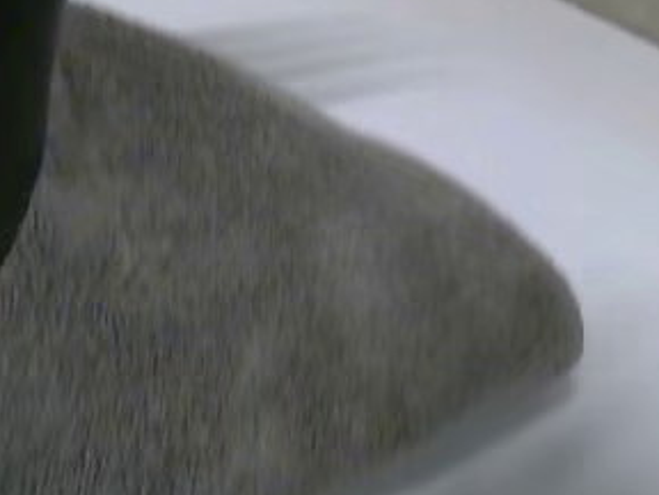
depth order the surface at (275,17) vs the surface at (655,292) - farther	The surface at (275,17)
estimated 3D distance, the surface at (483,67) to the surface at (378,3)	108 millimetres
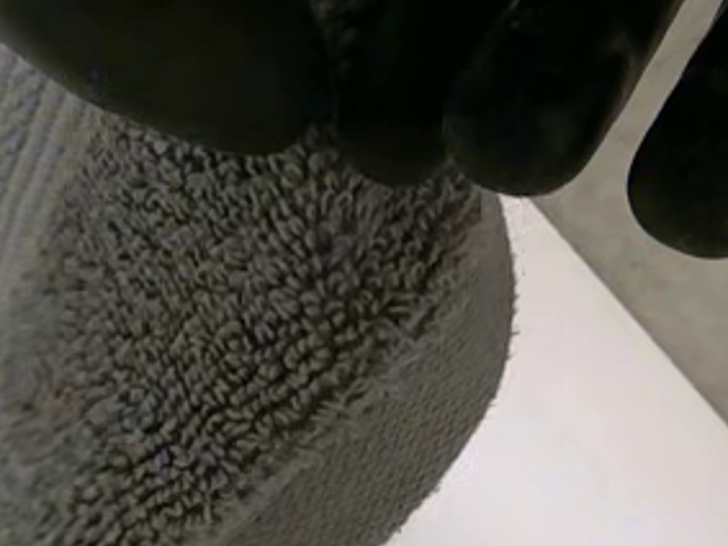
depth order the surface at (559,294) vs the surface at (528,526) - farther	The surface at (559,294)
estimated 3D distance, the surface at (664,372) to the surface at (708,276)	71 millimetres
